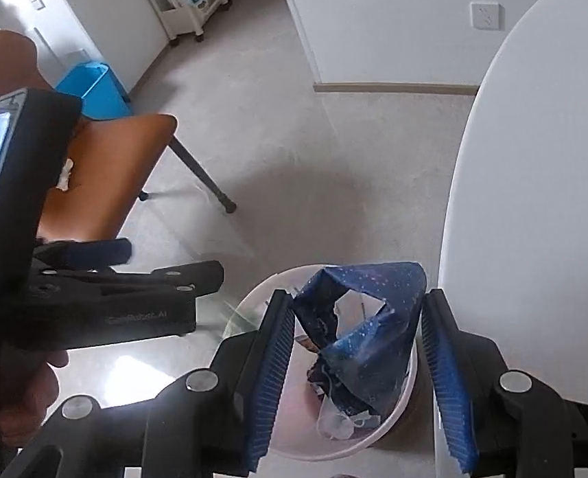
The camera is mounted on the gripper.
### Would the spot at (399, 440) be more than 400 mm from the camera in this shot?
Yes

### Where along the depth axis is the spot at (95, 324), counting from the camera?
150 mm

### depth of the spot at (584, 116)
289 mm

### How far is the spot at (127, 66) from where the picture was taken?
1939 mm

